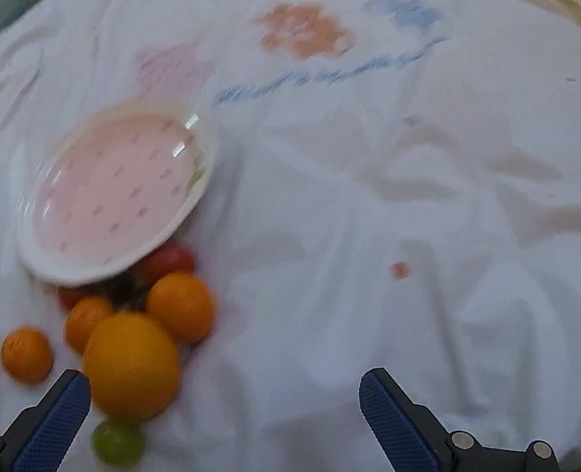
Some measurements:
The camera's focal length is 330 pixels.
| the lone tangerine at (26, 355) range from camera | 16 centimeters |
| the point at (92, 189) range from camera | 27 centimeters |
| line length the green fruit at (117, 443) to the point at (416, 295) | 19 centimeters |
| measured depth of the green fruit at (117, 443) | 13 centimeters |
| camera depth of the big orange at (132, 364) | 14 centimeters |
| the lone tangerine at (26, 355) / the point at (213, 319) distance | 14 centimeters |
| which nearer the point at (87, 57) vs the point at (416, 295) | the point at (416, 295) |
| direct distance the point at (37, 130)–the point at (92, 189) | 16 centimeters |
